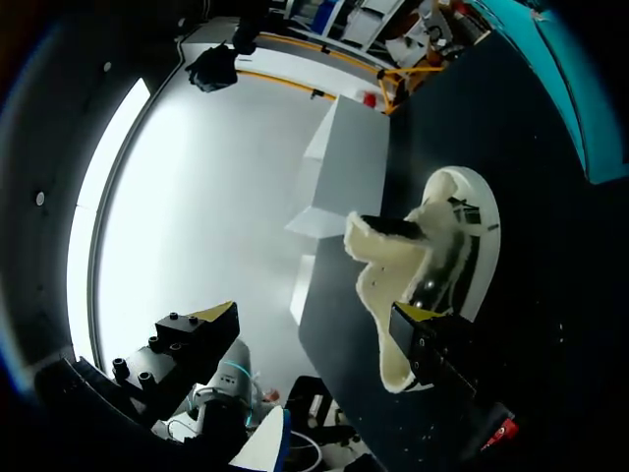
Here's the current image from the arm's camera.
Camera distance of the spot at (225, 243)? 1.42 meters.
Which one is more distant from the lens: the spot at (227, 220) or the shoe seen at (394, 285)? The spot at (227, 220).
From this vantage point, how far off is the spot at (174, 187)? 1.33 meters.
Check whether the distance from the camera to the spot at (479, 308) exceeds 0.27 meters. Return a boolean. False
